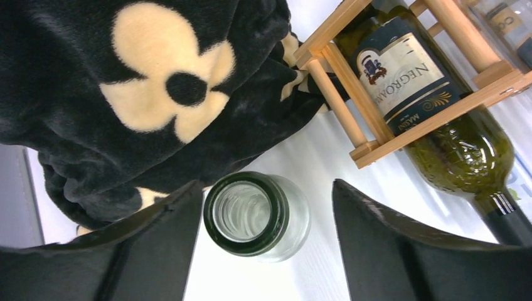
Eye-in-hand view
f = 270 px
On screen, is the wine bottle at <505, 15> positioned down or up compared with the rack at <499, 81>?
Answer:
Up
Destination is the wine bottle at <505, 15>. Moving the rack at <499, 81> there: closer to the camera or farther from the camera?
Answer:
Farther
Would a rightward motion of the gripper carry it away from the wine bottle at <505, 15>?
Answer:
No
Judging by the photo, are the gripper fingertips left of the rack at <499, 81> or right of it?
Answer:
Left
